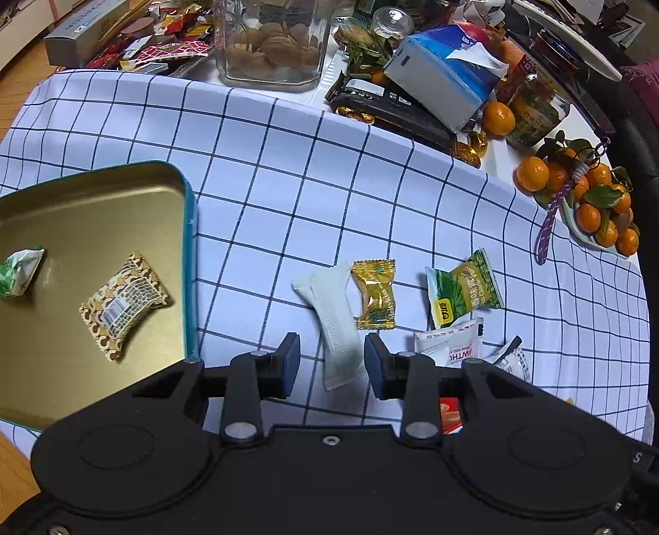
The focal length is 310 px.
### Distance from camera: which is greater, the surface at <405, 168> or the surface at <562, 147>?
The surface at <562, 147>

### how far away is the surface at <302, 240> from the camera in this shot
About 0.239 meters

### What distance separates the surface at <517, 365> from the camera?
About 0.207 meters

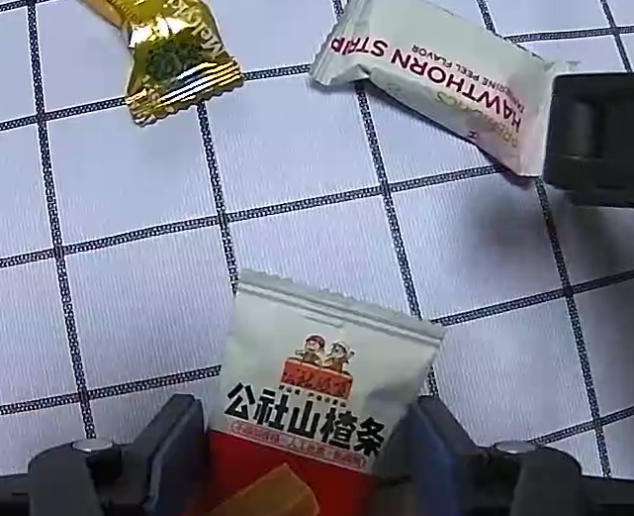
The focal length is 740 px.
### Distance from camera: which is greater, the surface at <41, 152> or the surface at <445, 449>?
The surface at <41, 152>

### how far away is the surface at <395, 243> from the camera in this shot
About 0.183 meters

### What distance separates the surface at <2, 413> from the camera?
About 0.165 meters

